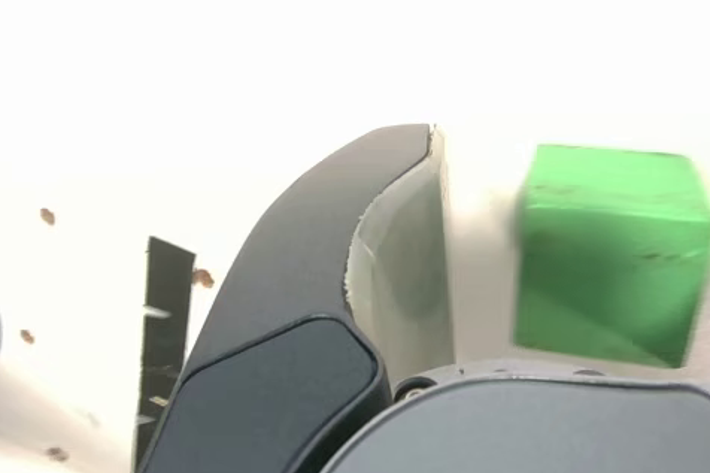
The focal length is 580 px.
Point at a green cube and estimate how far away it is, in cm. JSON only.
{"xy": [618, 229], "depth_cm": 12.4}
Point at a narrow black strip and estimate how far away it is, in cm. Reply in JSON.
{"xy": [167, 260], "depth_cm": 21.1}
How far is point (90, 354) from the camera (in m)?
0.240
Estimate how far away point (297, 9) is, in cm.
16.4
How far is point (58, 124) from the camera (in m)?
0.198
